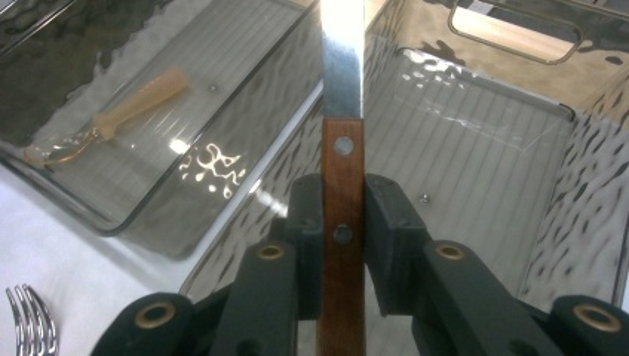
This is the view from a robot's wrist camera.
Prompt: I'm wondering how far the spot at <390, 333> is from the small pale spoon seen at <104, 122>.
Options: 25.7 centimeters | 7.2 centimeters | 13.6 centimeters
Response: 25.7 centimeters

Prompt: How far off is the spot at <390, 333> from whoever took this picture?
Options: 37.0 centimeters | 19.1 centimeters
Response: 19.1 centimeters

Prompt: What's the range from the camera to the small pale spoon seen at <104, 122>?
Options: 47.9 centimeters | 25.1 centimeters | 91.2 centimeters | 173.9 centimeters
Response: 25.1 centimeters

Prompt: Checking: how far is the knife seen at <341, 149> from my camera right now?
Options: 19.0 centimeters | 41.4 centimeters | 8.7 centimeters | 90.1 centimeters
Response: 8.7 centimeters

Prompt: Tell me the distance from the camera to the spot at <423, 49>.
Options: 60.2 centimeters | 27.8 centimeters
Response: 27.8 centimeters

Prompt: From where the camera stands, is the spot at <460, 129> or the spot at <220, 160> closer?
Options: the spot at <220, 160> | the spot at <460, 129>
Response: the spot at <220, 160>

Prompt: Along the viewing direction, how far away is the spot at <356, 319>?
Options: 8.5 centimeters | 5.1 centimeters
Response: 8.5 centimeters

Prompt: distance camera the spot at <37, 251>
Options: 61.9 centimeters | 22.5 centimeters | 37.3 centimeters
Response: 22.5 centimeters

